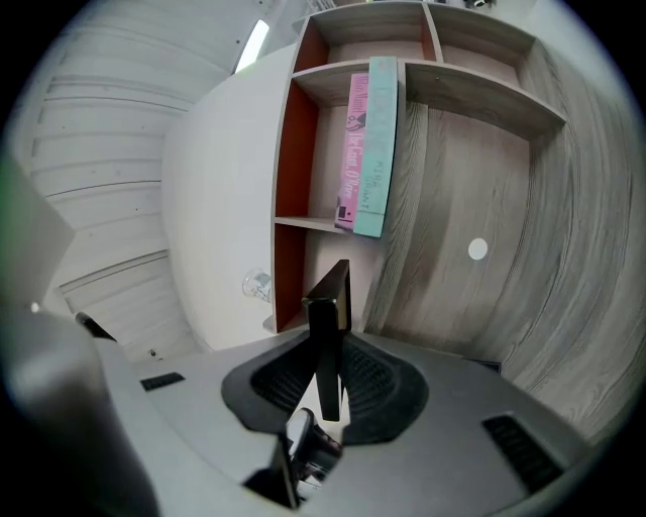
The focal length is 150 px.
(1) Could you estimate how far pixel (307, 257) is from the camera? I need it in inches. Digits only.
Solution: 17.2
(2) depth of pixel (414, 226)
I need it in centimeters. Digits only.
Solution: 30.2
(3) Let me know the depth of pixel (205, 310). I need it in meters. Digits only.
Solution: 0.921
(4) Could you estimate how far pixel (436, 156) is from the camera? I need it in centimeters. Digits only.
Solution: 24.1
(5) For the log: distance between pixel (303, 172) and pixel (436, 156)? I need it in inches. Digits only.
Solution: 11.7
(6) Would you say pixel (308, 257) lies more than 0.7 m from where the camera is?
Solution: nope
